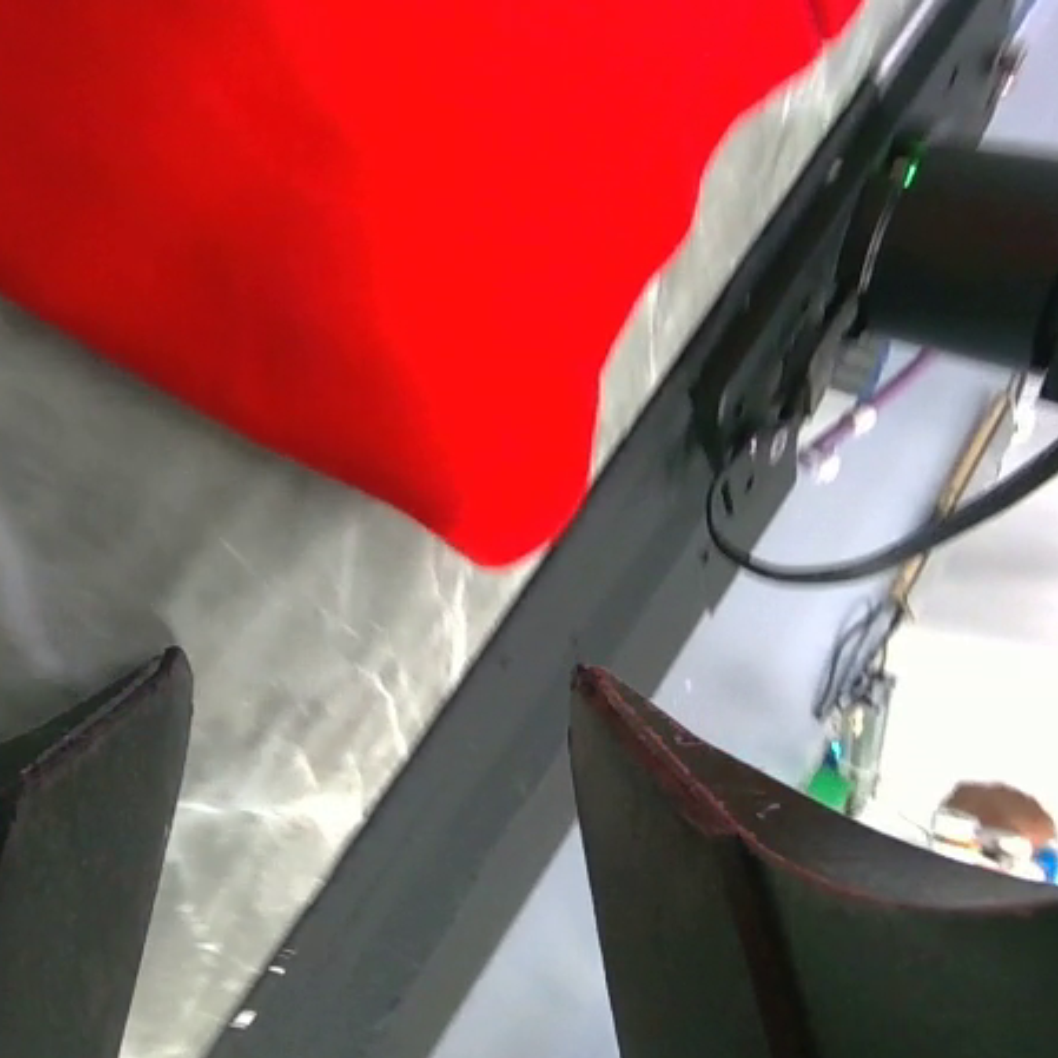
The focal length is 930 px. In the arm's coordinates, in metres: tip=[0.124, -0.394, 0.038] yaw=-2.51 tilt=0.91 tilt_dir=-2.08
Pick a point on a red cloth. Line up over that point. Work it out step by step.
Red cloth: pixel (373, 229)
Where the gripper would land: (266, 618)
Gap right in the picture ≈ 0.021 m
Gap up in the picture ≈ 0.065 m
Picture right, in the arm's axes = (cos(yaw), sin(yaw)) = (cos(-2.51), sin(-2.51)) = (-0.807, -0.590)
Picture up, in the arm's axes = (-sin(yaw), cos(yaw)) = (0.590, -0.807)
Move = gap right × picture right + gap up × picture up = 0.021 × (-0.807, -0.590) + 0.065 × (0.590, -0.807) = (0.021, -0.065) m
Target = tip + move = (0.124, -0.394) + (0.021, -0.065) = (0.145, -0.459) m
Length of the move = √(0.021² + (-0.065)²) = 0.068 m
Lined up to begin with (within 0.02 m)? 0.068 ≥ 0.02, so no
